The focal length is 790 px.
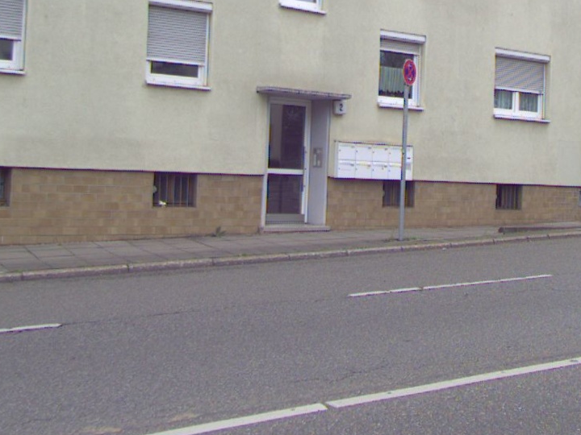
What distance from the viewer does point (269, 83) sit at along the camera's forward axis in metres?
13.3

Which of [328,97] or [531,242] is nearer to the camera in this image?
[531,242]

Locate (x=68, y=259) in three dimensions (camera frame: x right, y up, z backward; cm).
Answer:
(-284, -50, -1039)

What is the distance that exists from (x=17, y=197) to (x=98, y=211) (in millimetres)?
1213

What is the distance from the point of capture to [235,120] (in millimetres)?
13521

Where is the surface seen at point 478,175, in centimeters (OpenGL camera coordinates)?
(389, 84, -1630)

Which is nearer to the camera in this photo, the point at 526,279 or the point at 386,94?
the point at 526,279

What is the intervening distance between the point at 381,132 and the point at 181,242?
488cm

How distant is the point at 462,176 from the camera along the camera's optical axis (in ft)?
53.0

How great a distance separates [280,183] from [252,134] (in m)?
2.86

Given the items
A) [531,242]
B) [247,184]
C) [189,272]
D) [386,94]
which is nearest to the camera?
[189,272]

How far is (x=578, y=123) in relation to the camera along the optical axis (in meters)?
17.7

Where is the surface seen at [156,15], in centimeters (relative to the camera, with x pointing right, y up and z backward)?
(-218, 317, -1283)

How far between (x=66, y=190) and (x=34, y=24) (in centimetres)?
244

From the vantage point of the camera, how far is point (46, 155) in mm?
12082

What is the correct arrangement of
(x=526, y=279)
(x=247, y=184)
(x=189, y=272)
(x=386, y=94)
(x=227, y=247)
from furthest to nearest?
(x=386, y=94), (x=247, y=184), (x=227, y=247), (x=189, y=272), (x=526, y=279)

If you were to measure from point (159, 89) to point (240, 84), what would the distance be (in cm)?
144

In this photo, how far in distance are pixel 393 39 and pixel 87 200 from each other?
21.5ft

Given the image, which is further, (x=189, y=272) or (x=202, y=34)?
(x=202, y=34)

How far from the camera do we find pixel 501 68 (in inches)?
655

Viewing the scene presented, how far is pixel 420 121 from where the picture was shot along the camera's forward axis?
1545 cm

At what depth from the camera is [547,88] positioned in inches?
675

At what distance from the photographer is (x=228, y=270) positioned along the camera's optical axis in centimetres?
998
